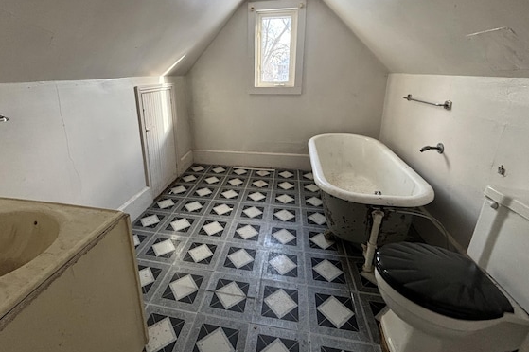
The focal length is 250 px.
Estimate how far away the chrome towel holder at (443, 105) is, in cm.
168.8
